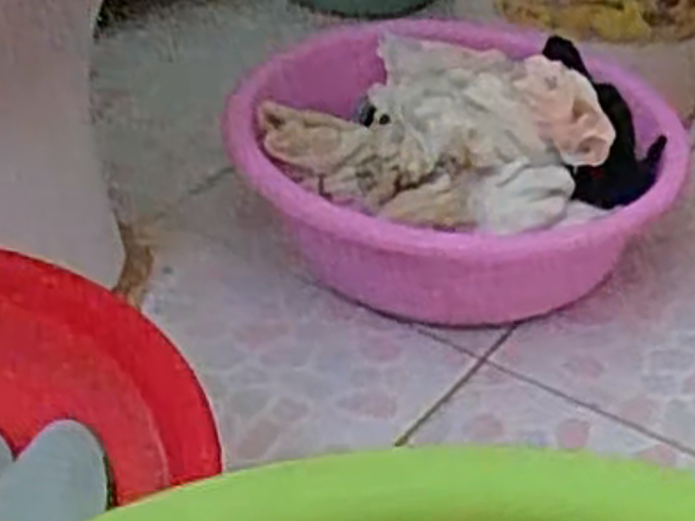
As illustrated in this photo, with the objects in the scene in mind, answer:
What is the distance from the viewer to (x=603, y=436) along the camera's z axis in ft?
2.482

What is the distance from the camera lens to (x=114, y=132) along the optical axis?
968 millimetres

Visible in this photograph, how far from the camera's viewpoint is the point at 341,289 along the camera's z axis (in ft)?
2.710

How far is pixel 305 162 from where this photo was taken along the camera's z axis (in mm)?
834

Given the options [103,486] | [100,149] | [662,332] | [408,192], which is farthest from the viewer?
[100,149]

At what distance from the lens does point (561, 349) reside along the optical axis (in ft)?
2.690

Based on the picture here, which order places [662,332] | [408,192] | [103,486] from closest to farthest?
[103,486] → [408,192] → [662,332]

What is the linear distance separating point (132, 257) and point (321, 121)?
0.553 ft

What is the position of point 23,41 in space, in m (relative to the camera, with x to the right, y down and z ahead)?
(-0.233, -0.159, 0.913)

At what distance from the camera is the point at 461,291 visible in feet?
2.640

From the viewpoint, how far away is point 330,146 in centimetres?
82.8

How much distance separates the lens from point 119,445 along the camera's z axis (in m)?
0.597

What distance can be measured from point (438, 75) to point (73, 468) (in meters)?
0.462

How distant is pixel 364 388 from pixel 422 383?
3.9cm

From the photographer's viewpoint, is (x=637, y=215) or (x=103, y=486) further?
(x=637, y=215)

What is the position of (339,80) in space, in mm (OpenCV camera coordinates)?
(-5, -147, 984)

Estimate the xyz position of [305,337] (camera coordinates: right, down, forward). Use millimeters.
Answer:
(-28, 53, 817)

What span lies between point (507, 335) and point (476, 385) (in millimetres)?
60

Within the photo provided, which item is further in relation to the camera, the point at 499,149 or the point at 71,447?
the point at 499,149

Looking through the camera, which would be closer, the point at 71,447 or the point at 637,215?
the point at 71,447

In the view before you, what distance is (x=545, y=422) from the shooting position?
0.767 meters

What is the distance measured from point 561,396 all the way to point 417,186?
0.172m

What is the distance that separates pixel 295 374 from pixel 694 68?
518 mm
